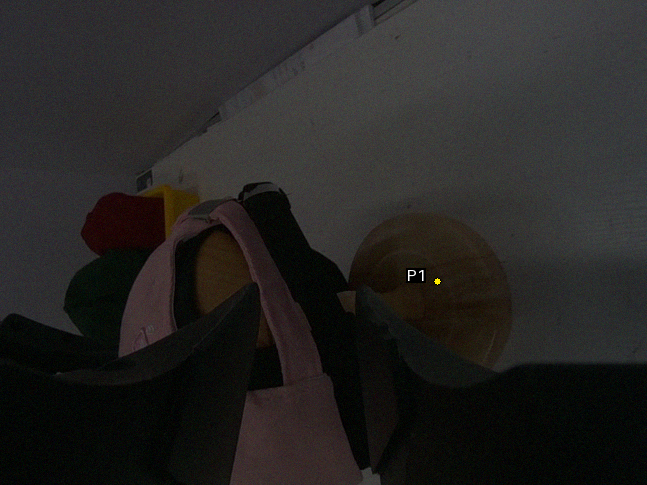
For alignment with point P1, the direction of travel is right.
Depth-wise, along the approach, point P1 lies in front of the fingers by 4.0 inches.
